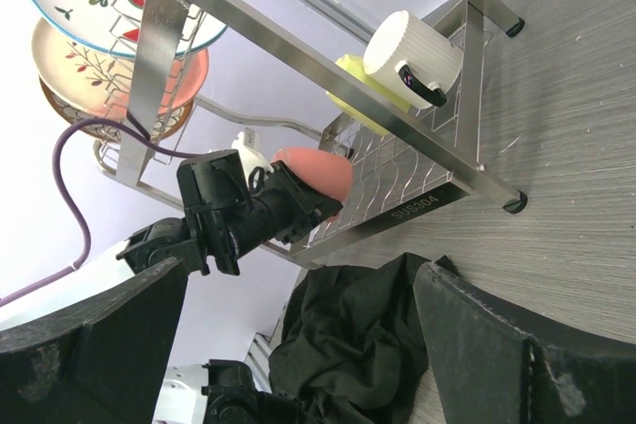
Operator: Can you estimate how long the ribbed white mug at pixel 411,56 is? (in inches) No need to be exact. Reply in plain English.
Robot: Along its longest axis, the ribbed white mug at pixel 411,56 measures 5 inches.
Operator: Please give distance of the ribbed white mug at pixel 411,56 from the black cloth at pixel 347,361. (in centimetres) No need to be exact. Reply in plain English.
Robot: A string stretched from the ribbed white mug at pixel 411,56 to the black cloth at pixel 347,361 would measure 35 centimetres.
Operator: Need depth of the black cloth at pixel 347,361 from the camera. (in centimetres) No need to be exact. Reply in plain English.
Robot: The distance from the camera to the black cloth at pixel 347,361 is 40 centimetres.
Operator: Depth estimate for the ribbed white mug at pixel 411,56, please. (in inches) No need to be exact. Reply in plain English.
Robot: The z-distance from the camera to the ribbed white mug at pixel 411,56 is 18 inches.
